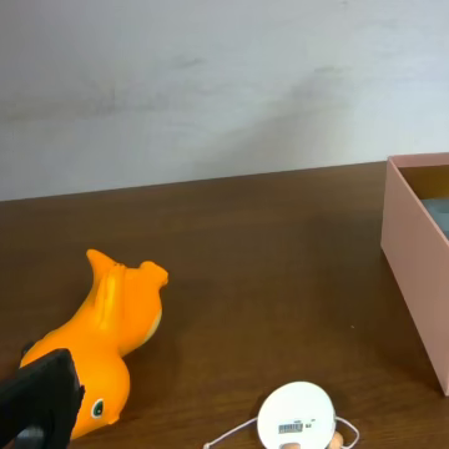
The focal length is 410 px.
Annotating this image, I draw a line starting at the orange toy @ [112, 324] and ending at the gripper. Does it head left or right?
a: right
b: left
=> a: right
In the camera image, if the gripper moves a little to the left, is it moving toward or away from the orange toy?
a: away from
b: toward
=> b: toward
